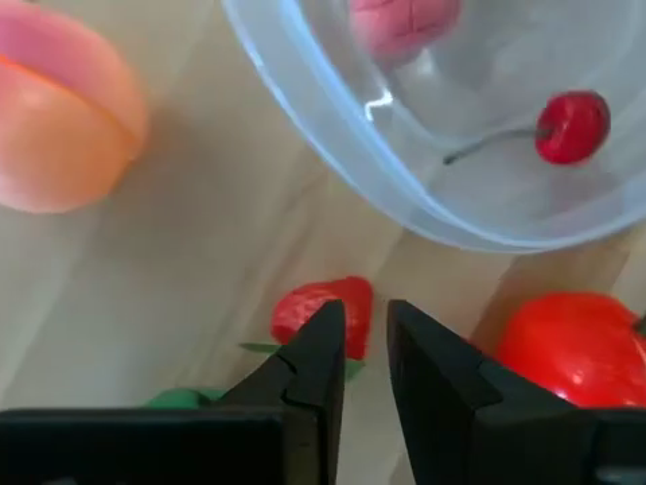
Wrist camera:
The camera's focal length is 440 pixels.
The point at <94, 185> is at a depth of 0.11 metres.
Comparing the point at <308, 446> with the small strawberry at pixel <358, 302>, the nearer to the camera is the point at <308, 446>.
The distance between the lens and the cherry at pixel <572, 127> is 0.14 metres.
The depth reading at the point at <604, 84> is 0.16 metres.
